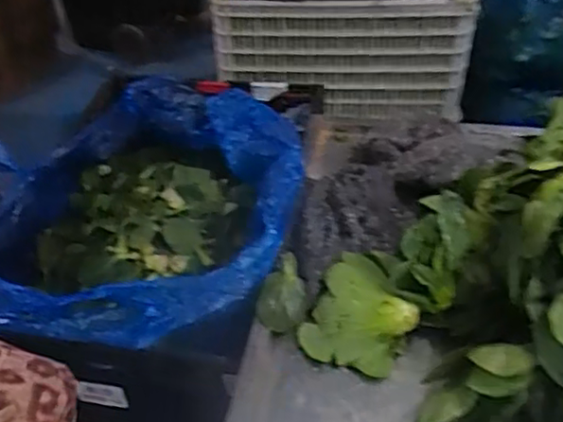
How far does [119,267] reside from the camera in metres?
0.872

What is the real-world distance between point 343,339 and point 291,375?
0.063 m

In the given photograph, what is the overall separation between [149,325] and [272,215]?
18.4cm

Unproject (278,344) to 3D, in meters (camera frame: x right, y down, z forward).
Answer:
(-0.003, 0.138, 0.666)

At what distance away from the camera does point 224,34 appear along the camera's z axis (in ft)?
5.126

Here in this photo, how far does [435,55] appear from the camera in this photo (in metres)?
1.582

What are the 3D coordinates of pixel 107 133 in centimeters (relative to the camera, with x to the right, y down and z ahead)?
(-28.2, -12.5, 103.3)

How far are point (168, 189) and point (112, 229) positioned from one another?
0.129m

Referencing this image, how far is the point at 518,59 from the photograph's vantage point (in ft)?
5.438

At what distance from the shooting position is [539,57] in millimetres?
1651

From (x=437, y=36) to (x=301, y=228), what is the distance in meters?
0.970

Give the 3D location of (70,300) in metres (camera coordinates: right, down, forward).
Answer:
(-0.239, 0.101, 0.721)

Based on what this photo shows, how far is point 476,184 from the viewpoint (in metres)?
0.768

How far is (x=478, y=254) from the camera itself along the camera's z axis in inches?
29.19

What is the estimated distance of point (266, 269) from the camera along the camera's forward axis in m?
0.704

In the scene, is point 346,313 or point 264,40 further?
point 264,40

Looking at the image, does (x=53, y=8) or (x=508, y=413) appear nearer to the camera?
(x=508, y=413)

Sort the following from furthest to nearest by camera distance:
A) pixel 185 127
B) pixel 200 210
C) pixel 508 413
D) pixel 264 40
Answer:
pixel 264 40 → pixel 185 127 → pixel 200 210 → pixel 508 413

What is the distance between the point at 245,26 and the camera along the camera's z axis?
59.70 inches

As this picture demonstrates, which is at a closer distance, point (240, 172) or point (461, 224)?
point (461, 224)

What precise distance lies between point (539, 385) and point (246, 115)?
0.599 meters

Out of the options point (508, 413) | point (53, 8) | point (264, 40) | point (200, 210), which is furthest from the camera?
point (53, 8)

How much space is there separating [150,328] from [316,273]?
18.9 cm
